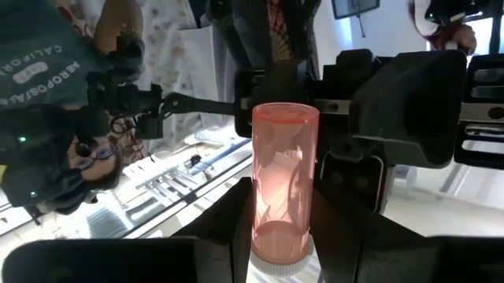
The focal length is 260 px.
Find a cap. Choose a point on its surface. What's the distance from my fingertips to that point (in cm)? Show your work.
Where the fingertips would meet: pixel (278, 188), depth ≈ 11.0 cm
Cap: pixel (264, 228), depth ≈ 9.4 cm
Forward = object depth - fingertip depth = 9.4 - 11.0 = -1.6 cm
Right of the fingertips ≈ -0.7 cm
Down from the fingertips ≈ 1.2 cm
Straight-line distance = sqrt(forward^2 + right^2 + down^2) = sqrt((-1.6)^2 + (-0.7)^2 + 1.2^2) = 2.1 cm
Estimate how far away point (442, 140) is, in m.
0.123
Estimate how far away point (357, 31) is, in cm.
361.2
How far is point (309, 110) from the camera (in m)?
0.089
